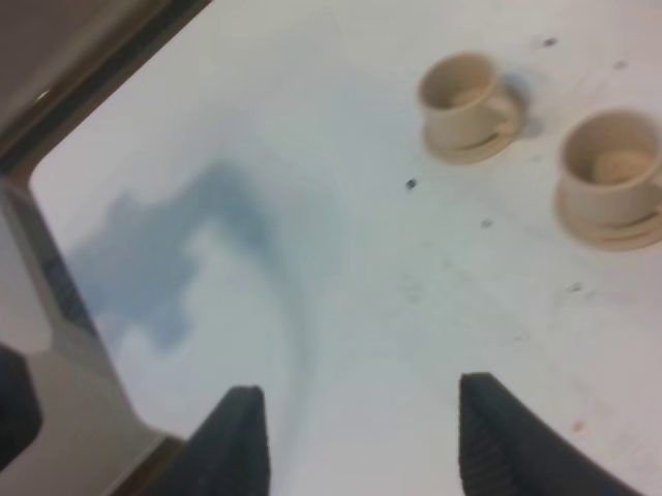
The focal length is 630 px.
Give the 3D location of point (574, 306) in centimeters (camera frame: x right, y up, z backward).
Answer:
(13.2, -3.1, -34.7)

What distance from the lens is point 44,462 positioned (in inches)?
42.98

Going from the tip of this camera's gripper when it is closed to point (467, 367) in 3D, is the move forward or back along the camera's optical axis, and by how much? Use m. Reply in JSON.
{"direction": "forward", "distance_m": 0.236}

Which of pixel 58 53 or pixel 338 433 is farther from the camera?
pixel 58 53

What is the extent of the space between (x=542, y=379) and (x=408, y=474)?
8.8cm

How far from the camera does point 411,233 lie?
1.386 ft

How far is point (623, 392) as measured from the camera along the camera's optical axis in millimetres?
314

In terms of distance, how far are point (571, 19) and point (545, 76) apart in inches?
2.13

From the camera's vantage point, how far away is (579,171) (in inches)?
14.25

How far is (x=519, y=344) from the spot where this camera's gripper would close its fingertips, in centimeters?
25.2

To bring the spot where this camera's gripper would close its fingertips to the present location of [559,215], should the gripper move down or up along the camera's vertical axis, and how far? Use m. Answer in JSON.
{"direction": "up", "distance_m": 0.050}

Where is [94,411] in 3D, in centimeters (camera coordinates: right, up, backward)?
(-41.2, -28.1, -109.9)

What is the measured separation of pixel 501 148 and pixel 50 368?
853 mm

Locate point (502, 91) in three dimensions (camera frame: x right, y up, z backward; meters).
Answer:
(0.108, 0.101, -0.407)

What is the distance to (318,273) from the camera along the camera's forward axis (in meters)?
0.441

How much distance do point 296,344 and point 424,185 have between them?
0.463 feet

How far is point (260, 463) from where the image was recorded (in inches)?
4.34

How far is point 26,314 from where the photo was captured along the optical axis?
1.013 metres

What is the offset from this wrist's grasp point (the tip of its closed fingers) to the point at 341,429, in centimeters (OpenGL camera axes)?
(0.2, -7.6, -25.2)

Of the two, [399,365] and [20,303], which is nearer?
[399,365]

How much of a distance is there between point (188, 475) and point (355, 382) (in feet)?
0.998

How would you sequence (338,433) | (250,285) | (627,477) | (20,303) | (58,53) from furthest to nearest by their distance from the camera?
(58,53) → (20,303) → (250,285) → (338,433) → (627,477)

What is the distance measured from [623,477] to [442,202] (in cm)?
19.9

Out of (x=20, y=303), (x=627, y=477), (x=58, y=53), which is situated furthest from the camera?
(x=58, y=53)

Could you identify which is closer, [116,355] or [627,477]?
[627,477]

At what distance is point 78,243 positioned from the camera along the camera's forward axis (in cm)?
58.7

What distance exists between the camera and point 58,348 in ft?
3.346
